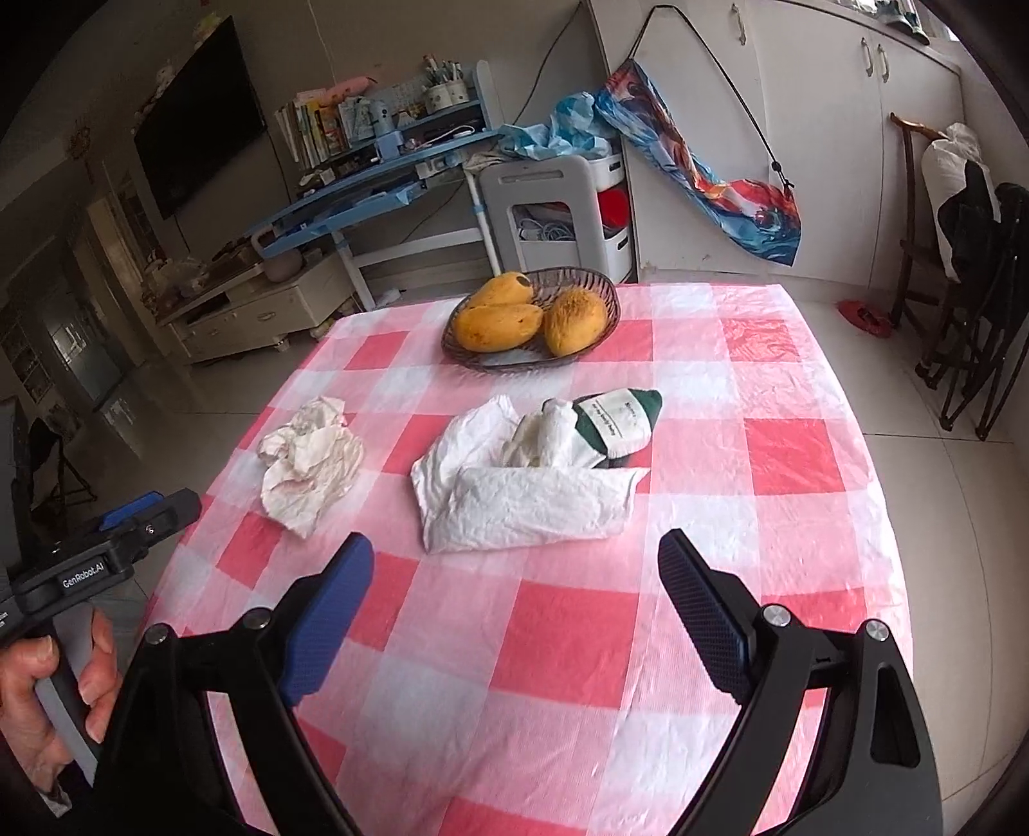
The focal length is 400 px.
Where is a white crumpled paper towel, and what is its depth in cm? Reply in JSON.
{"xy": [514, 489], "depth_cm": 17.6}
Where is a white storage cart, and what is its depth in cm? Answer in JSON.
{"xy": [553, 206], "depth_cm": 93.3}
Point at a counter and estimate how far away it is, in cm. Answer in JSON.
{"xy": [579, 644], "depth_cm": 14.7}
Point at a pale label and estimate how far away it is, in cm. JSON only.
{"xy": [617, 418], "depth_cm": 19.7}
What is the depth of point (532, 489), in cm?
17.4
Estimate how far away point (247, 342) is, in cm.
151.7
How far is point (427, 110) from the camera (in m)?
0.914
